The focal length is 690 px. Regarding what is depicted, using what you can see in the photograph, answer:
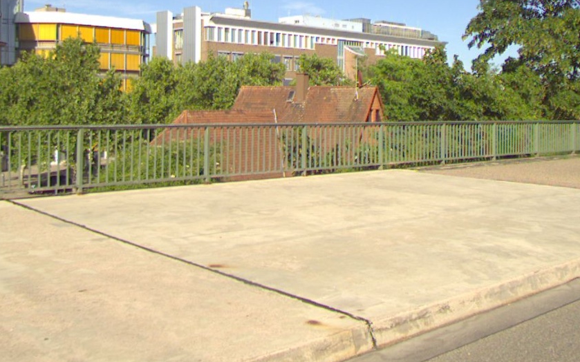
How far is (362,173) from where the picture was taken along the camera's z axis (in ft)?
43.1

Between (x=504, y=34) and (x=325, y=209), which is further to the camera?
(x=504, y=34)

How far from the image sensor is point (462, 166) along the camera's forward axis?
14.9m

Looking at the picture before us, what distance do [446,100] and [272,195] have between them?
36.1ft

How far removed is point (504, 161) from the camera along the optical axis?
16.7 metres

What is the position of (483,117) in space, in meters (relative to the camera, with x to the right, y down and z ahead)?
(5.09, -1.64, 18.58)

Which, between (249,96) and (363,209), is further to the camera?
(249,96)

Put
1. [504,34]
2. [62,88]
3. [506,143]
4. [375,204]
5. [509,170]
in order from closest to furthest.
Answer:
1. [375,204]
2. [509,170]
3. [506,143]
4. [504,34]
5. [62,88]

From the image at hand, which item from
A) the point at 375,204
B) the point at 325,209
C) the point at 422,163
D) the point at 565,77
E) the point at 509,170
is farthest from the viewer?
the point at 565,77

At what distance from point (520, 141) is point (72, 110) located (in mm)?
43668

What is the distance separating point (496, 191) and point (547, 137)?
914cm

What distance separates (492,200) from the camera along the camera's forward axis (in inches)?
397

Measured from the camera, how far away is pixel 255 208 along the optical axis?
28.7 ft

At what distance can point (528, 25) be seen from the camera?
2920cm

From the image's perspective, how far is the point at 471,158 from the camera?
17075 mm

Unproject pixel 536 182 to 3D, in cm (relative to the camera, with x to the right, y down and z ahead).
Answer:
(428, -1, 1245)

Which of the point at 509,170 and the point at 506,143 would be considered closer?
the point at 509,170

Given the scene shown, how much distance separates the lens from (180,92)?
7434 cm

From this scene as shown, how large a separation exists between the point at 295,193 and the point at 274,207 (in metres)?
1.42

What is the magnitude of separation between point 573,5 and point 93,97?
125 ft

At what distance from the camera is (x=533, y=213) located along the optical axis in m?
9.08

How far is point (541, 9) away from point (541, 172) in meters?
18.9

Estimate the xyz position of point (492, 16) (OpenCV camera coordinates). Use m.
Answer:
(8.84, -6.97, 30.24)
